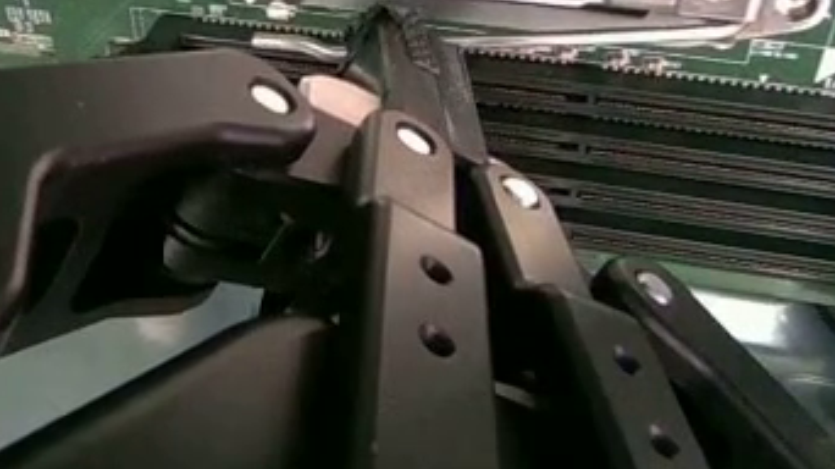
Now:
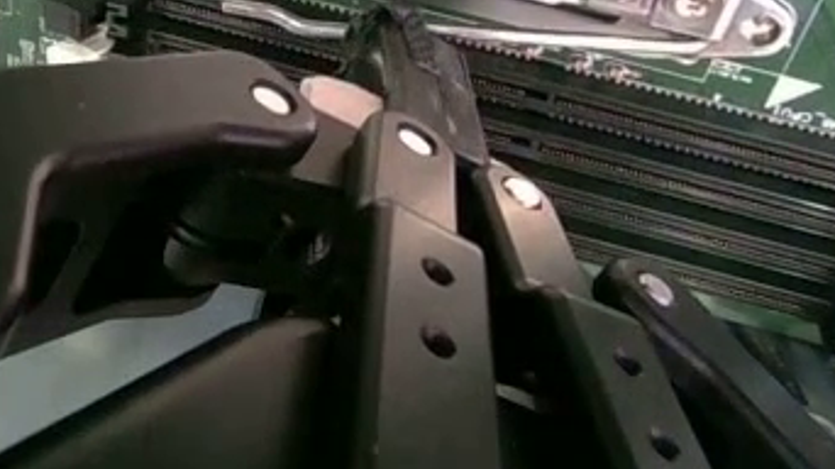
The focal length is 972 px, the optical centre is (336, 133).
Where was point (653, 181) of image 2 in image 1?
[708, 171]
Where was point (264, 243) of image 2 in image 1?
moved
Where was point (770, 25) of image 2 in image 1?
out of view
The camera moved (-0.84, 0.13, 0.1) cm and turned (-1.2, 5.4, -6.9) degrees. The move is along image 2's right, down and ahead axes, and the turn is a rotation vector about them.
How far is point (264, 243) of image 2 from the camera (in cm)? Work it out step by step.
Same point in image 1: it moved, so can't triangulate
Depth by eye: about 11.3 cm
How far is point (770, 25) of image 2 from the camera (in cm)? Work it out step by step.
Same point in image 1: out of view, so can't triangulate
Depth by eye: about 15.0 cm
